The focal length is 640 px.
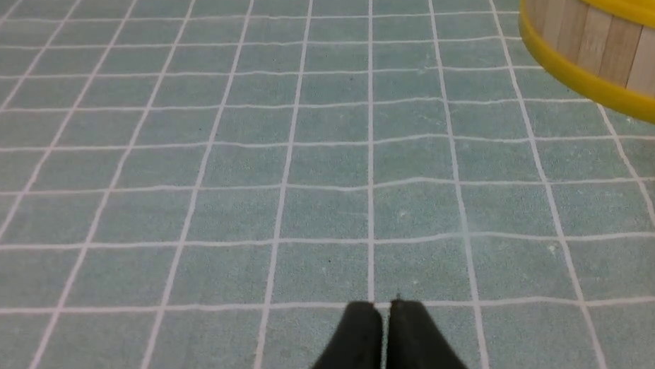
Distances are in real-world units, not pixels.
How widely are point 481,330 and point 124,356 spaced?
153mm

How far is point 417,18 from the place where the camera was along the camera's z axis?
1.587 feet

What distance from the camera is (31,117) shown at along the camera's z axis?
415 mm

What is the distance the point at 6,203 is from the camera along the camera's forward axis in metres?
0.35

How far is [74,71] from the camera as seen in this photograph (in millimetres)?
453

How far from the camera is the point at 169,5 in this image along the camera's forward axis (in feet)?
1.70

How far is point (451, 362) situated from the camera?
0.294 ft

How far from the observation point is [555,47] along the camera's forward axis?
1.328 feet

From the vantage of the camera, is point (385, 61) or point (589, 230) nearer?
point (589, 230)

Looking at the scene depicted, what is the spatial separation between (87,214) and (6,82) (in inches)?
6.33

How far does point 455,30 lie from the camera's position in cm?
46.8

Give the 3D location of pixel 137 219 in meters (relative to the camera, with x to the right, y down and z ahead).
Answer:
(-0.098, 0.018, 0.339)

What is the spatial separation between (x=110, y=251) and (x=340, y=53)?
0.21 metres

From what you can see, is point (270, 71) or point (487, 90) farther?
point (270, 71)

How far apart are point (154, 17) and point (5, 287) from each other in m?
0.27

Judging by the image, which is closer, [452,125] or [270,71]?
[452,125]

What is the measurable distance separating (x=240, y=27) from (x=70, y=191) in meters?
0.19

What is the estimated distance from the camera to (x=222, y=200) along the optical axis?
345 millimetres

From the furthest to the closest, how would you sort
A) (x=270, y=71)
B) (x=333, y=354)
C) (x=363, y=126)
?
1. (x=270, y=71)
2. (x=363, y=126)
3. (x=333, y=354)

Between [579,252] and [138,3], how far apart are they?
393mm

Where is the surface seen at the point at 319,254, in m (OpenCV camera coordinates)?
(-0.004, 0.034, 0.311)

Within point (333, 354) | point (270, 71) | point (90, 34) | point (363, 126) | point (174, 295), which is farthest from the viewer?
point (90, 34)

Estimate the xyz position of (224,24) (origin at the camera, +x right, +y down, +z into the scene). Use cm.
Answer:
(-7.8, -12.1, 49.1)
